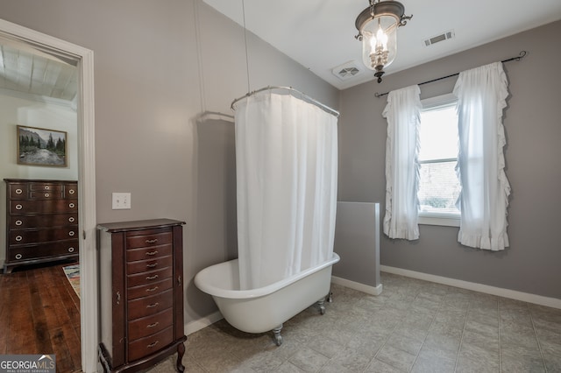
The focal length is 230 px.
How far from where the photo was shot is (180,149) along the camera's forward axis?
1.89 meters

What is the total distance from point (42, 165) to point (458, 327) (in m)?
5.93

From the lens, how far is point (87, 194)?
1427 mm

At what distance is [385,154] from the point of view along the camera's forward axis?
333 cm

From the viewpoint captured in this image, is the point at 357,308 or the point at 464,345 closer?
the point at 464,345

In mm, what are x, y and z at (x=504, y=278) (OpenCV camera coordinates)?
(2458, 1015, 2537)

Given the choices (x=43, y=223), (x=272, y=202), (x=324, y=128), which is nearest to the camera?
(x=272, y=202)

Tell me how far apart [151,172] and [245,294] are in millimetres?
1116

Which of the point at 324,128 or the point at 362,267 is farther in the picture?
the point at 362,267

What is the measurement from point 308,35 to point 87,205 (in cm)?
254

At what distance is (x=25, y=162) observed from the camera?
364cm

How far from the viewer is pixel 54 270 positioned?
339 cm

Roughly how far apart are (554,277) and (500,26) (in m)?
2.59

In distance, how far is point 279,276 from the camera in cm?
174

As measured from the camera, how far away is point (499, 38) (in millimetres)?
2551

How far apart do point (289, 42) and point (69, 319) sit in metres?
3.50

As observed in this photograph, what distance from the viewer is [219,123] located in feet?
7.07

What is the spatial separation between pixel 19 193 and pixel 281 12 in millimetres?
4272

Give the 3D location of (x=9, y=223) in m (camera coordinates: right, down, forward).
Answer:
(-3.78, 0.52, 3.22)

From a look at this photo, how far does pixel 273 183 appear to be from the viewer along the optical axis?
169 centimetres

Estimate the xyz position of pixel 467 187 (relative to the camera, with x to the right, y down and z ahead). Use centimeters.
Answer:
(216, 2, 267)

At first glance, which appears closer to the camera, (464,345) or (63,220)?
(464,345)

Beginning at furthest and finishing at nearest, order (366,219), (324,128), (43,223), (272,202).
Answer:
1. (43,223)
2. (366,219)
3. (324,128)
4. (272,202)
